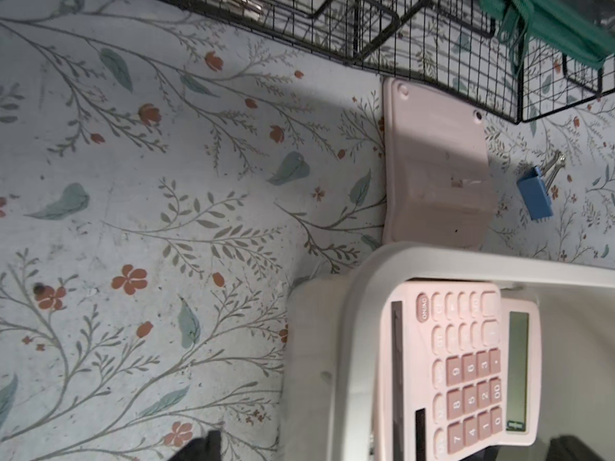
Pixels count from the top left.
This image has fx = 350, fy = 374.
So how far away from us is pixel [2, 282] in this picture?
about 21.2 cm

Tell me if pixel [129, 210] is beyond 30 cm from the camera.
no

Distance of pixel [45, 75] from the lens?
about 22.4 cm

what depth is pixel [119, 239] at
about 23.0 cm

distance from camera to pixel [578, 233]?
about 40.8 cm

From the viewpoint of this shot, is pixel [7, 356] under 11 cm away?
no

